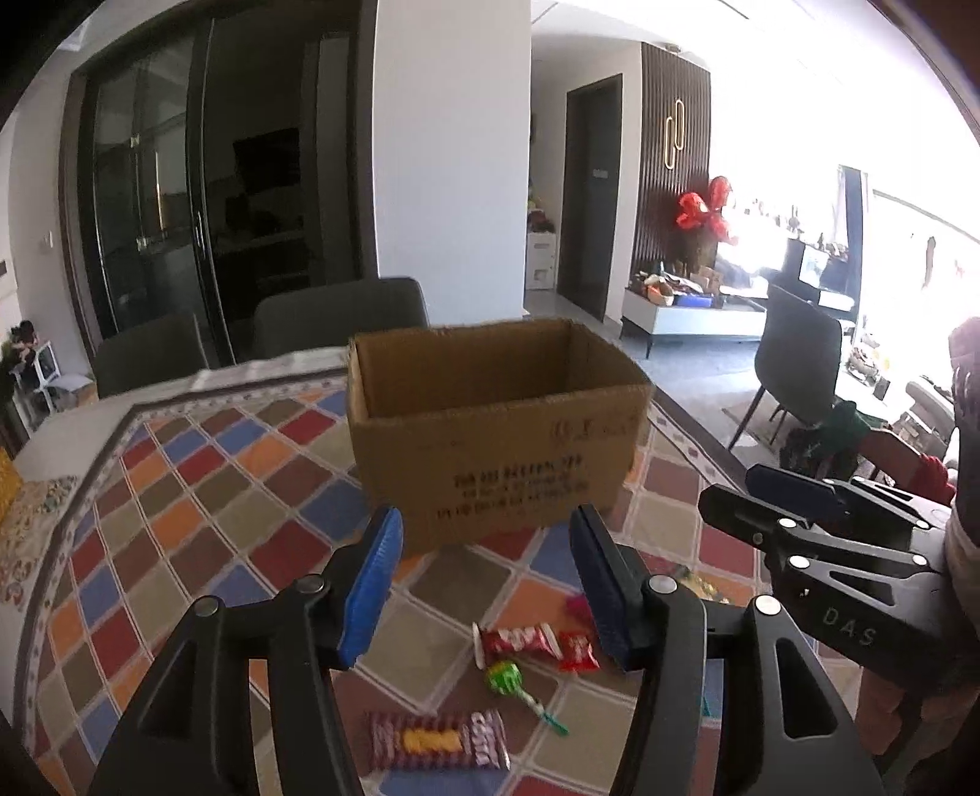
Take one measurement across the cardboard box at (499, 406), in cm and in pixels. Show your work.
Real size ≈ 19.8 cm
Opposite edges: (491, 325), (513, 529)
Size in the image = √((513 - 491)² + (529 - 325)²) = 205 px
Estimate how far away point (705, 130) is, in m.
1.804
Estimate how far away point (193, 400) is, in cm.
53.4
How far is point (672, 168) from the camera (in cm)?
194.8
